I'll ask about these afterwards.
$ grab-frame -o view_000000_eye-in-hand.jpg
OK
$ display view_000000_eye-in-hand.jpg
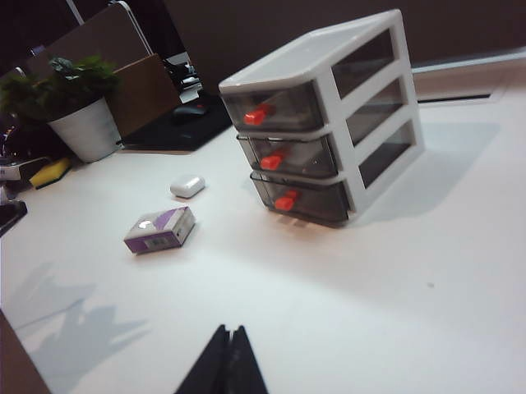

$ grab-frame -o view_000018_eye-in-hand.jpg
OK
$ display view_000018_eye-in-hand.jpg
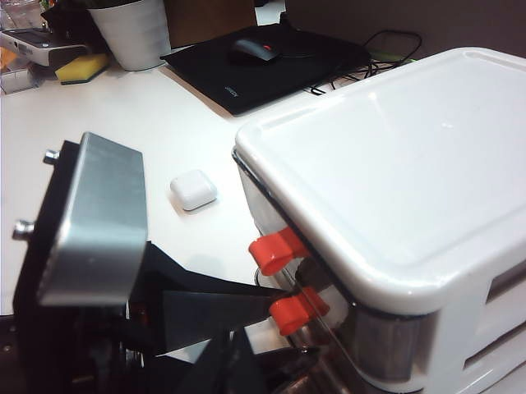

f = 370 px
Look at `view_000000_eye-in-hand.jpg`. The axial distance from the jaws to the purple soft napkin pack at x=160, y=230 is 12.0 inches.
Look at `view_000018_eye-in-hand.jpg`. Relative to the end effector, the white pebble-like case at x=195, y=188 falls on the left.
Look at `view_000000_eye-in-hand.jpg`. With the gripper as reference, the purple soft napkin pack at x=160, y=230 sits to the left.
